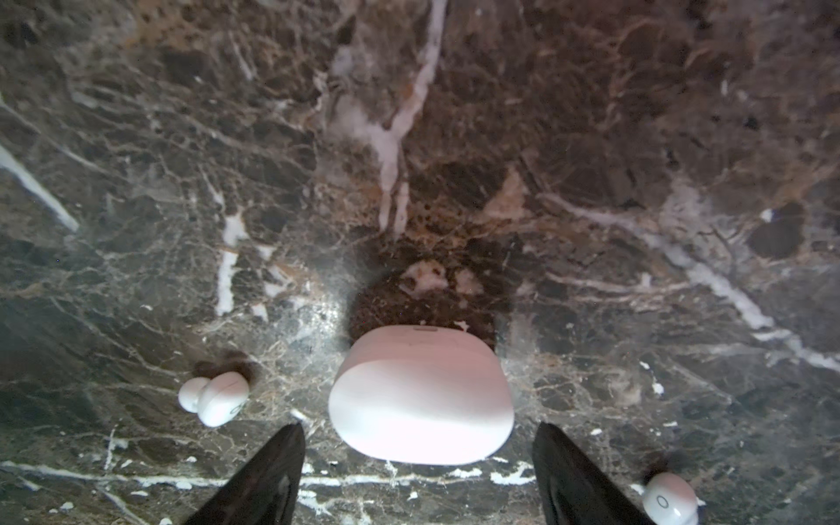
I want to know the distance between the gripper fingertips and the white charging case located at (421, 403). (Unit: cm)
around 1.6 cm
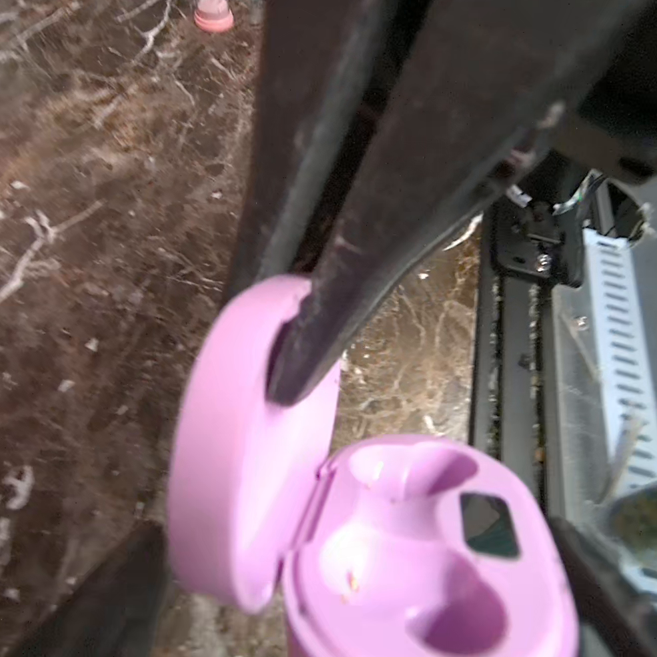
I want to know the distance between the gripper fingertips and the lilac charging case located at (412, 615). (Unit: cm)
around 3.6 cm
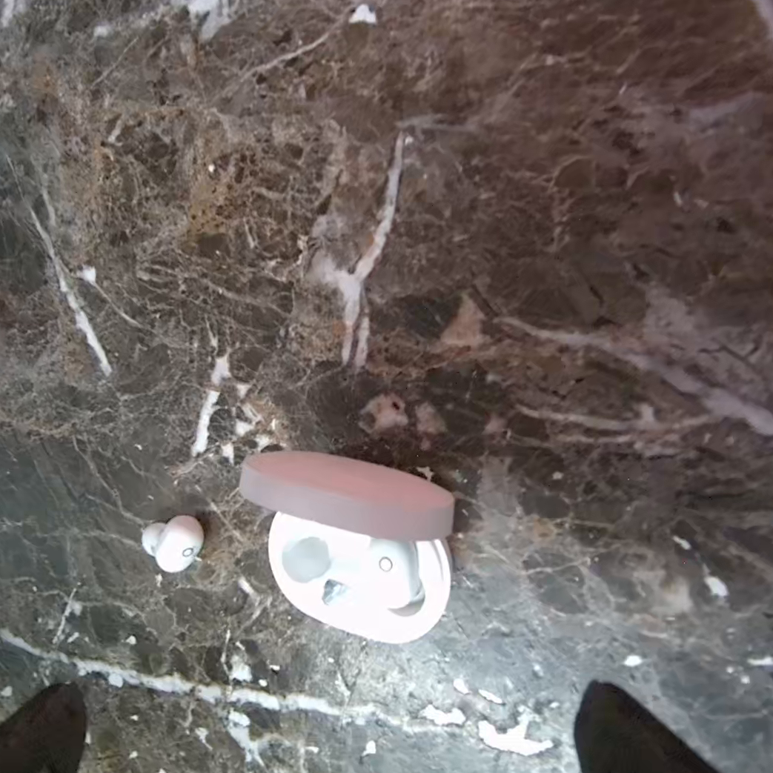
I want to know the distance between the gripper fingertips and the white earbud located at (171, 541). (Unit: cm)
around 10.9 cm
